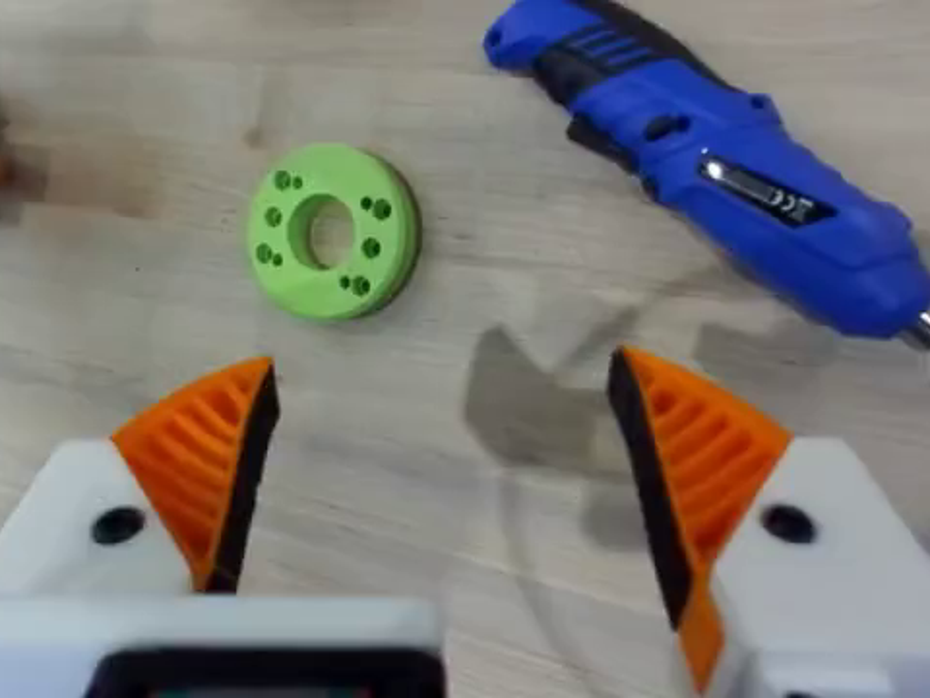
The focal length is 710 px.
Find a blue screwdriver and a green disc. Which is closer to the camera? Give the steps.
Blue screwdriver: pixel (690, 132), depth ≈ 27.6 cm
Green disc: pixel (326, 173), depth ≈ 35.2 cm
Compare the depths: 27.6 < 35.2
Answer: blue screwdriver
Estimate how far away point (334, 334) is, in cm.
37.7
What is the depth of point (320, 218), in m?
0.37
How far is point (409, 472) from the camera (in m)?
0.37
